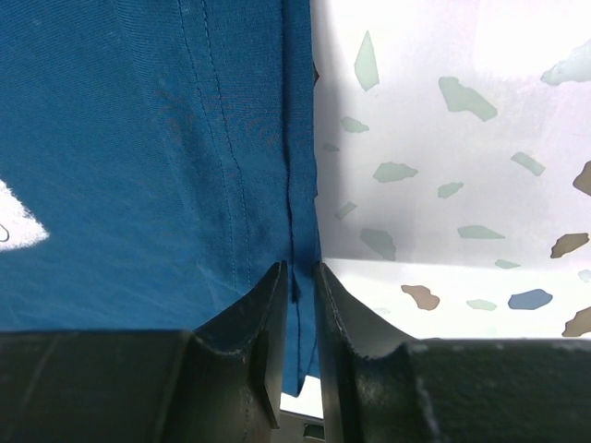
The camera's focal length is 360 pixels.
Could you check if the spot at pixel <18, 89> is closer to the camera than 300 millimetres? Return a boolean.

true

Could you check if the spot at pixel <176, 138> is closer to the camera than 70 millimetres? Return a boolean.

false

Could you check if the spot at pixel <519, 245> is closer to the camera than 200 millimetres? Return a boolean.

true

Could you check if the spot at pixel <121, 287> is closer to the camera than 100 millimetres? Return a boolean.

false

